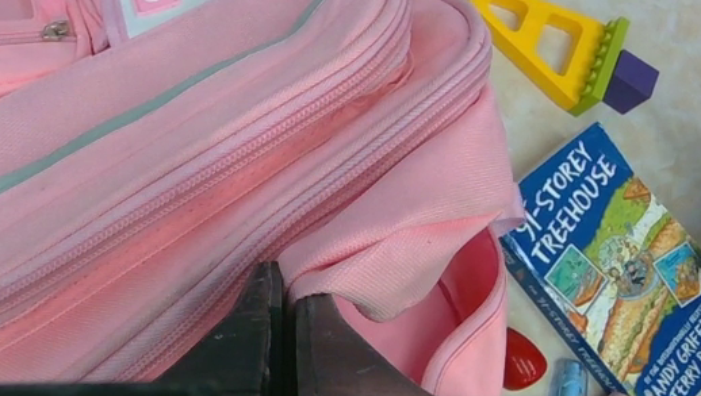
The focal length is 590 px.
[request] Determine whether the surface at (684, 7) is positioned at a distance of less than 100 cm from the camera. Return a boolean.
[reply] True
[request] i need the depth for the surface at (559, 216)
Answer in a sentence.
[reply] The estimated depth of the surface at (559, 216) from the camera is 0.45 m.
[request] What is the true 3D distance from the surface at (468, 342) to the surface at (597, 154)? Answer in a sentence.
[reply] The straight-line distance between the surface at (468, 342) and the surface at (597, 154) is 0.25 m.
